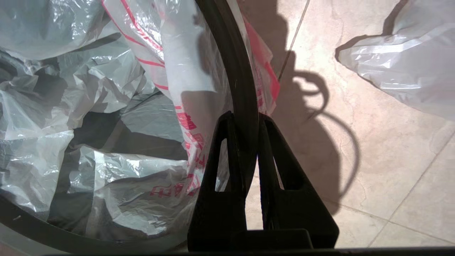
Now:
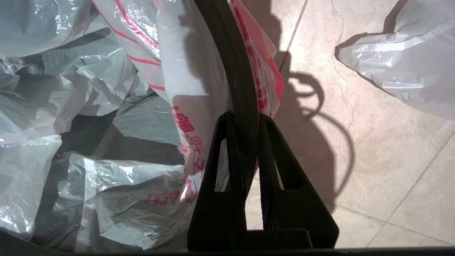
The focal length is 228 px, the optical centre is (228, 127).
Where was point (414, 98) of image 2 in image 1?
[411, 98]
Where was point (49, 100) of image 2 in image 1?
[63, 99]
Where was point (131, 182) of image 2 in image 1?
[138, 174]
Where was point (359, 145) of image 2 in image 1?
[360, 145]
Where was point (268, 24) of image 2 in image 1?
[269, 29]
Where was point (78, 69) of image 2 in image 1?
[89, 69]
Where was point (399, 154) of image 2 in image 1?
[400, 153]
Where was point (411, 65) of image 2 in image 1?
[409, 67]
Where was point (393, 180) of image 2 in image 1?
[394, 179]
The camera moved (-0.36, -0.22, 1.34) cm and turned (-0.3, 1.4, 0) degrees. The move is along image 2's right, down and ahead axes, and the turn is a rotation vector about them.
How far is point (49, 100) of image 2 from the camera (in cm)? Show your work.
In image 1: (63, 99)
Lens distortion: small
With the camera's turn undone = (63, 99) rotated by (0.3, -1.4, 0) degrees = (54, 97)
Disparity in x = 54 - 49 = 5 px, too small to triangulate
Estimated depth ≈ 19.9 cm
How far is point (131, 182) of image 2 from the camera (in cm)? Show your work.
In image 1: (138, 174)
Lens distortion: small
With the camera's turn undone = (138, 174) rotated by (0.3, -1.4, 0) degrees = (132, 173)
Disparity in y = 173 - 182 = -9 px, too small to triangulate
Estimated depth ≈ 21.5 cm
